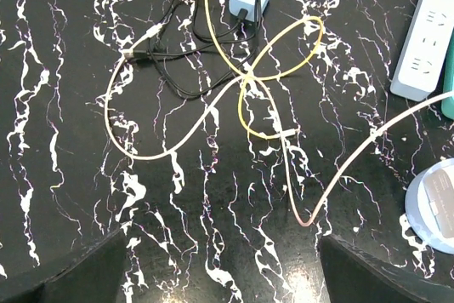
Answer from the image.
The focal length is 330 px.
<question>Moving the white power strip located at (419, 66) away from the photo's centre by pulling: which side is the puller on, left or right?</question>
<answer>Right</answer>
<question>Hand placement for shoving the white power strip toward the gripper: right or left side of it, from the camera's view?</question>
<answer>Right</answer>
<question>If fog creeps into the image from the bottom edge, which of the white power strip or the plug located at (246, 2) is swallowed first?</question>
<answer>The white power strip</answer>
